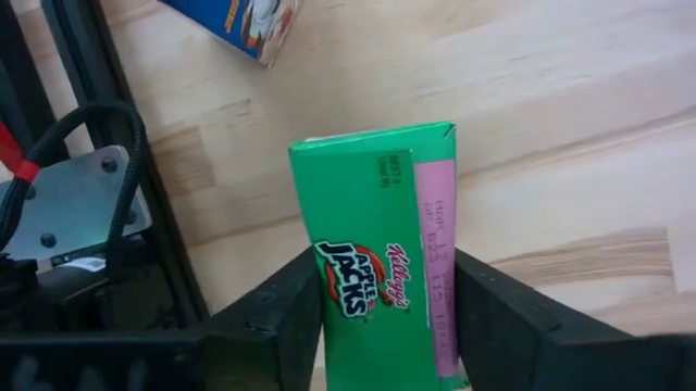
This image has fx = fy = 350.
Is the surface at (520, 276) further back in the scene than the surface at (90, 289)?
yep

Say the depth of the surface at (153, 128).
21.7 cm

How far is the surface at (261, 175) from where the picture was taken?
21.6 cm

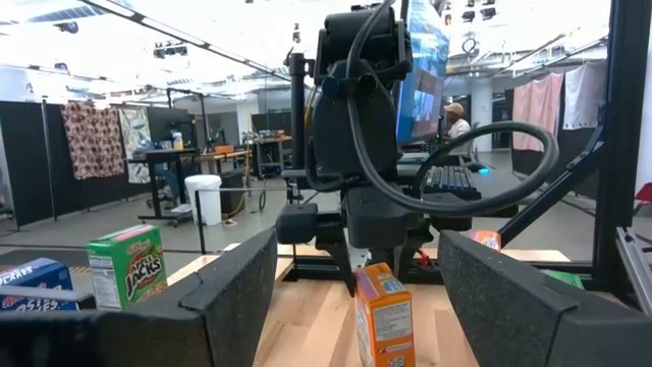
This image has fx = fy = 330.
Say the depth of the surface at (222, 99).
518.4 cm

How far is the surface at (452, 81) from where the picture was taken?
468.1 cm

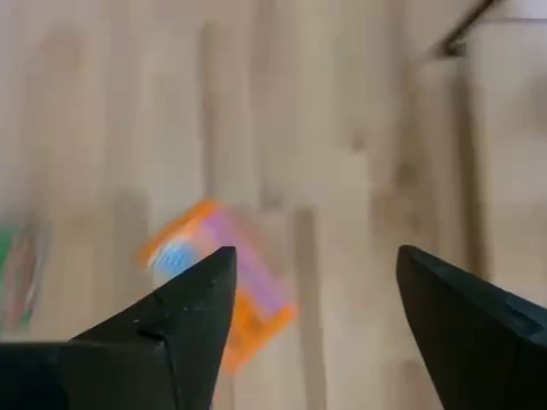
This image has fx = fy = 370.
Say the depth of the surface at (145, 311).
6.9 cm

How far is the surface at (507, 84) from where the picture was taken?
26.5 cm

